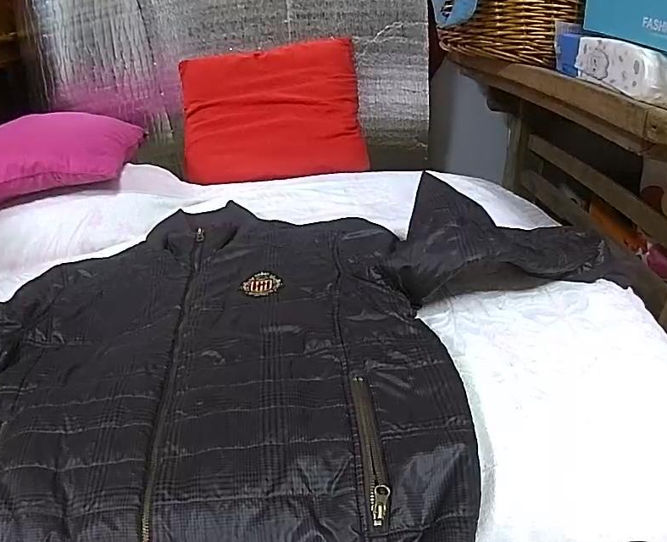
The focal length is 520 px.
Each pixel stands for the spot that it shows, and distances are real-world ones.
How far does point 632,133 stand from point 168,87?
1.07 meters

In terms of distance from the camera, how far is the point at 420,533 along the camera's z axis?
335 mm

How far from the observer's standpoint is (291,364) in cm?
47.4

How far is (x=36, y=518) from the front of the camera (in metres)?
0.33

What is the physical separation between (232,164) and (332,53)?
0.38m

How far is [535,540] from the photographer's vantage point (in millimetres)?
352

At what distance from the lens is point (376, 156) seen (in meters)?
1.37

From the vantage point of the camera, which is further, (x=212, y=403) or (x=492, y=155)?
(x=492, y=155)

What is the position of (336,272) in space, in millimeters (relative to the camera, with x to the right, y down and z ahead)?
(3, 2, 622)

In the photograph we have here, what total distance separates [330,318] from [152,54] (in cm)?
100.3

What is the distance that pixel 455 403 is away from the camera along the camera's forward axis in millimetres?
427

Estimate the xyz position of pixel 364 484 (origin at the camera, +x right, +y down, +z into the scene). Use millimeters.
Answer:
(24, 156, 360)

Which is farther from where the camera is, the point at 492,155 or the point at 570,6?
the point at 492,155

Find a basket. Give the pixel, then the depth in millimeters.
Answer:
(516, 12), 835 millimeters

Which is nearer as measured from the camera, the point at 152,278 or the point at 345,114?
the point at 152,278

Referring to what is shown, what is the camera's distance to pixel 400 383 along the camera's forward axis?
449mm

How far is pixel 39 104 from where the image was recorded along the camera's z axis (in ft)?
3.96

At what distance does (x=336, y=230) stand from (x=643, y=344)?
429 mm
